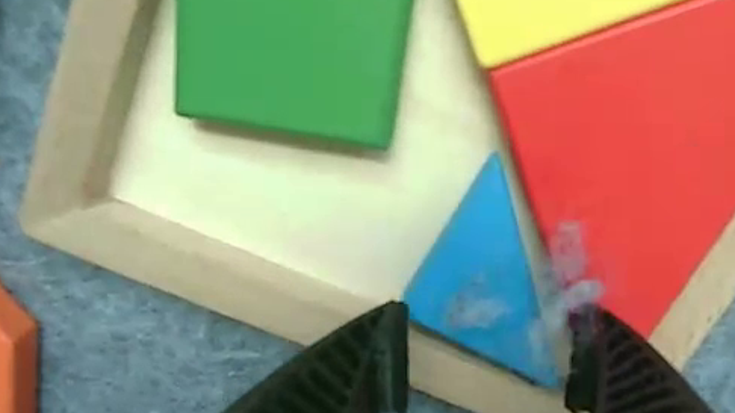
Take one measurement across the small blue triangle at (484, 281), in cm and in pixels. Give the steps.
Real size ≈ 2.4 cm
Endpoints: (406, 303), (531, 269)
Apparent size = √((531 − 406)² + (303 − 269)²) = 130 px
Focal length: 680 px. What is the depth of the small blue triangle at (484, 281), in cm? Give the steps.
Depth = focal length × real size ÷ apparent size = 680 × 2.4 ÷ 130 = 12.6 cm
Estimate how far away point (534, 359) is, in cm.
12.9
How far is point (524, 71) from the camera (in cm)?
10.7
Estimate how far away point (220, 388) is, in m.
0.14
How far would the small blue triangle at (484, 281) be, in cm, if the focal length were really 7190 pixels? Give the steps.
Depth = focal length × real size ÷ apparent size = 7190 × 2.4 ÷ 130 = 132.7 cm
